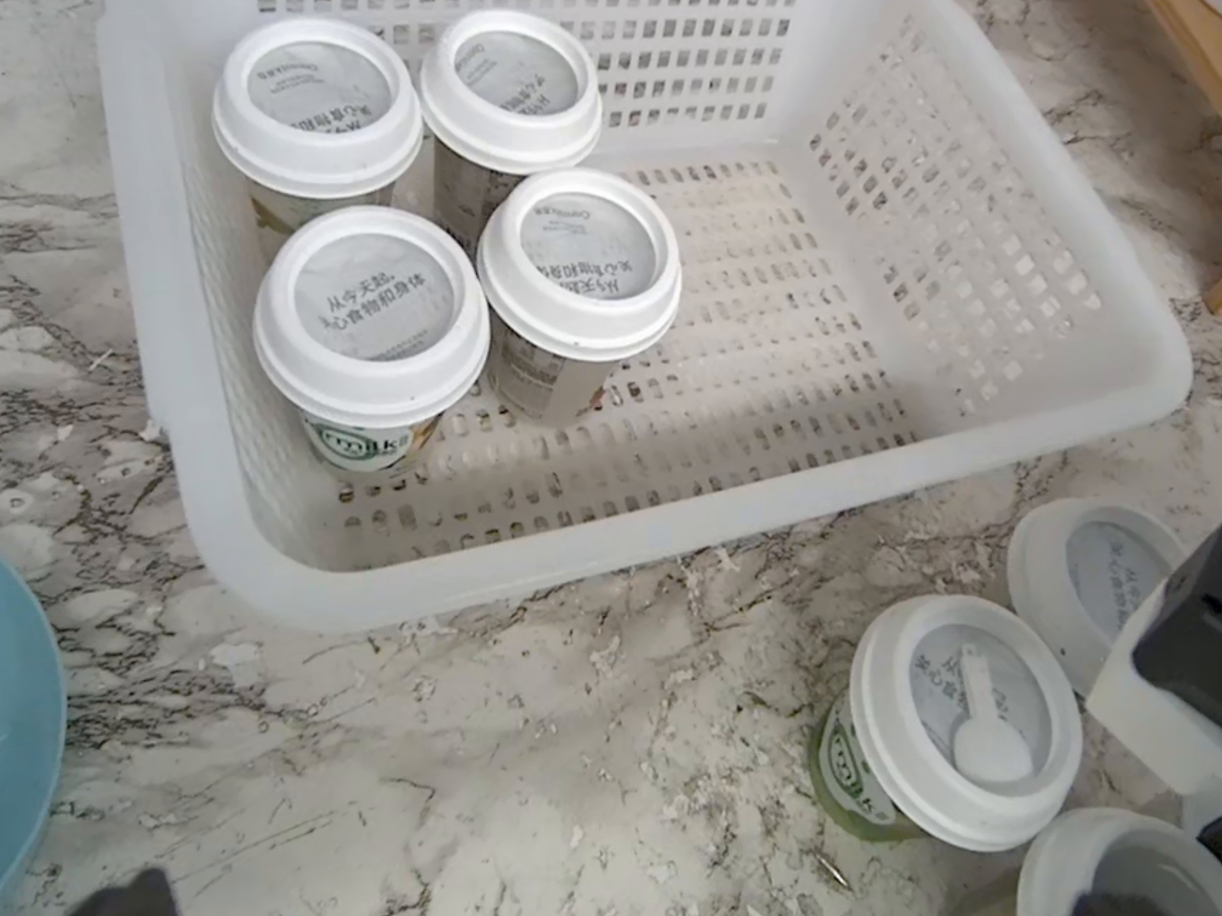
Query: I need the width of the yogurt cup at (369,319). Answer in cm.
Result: 6.7
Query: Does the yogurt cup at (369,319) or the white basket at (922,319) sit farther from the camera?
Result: white basket
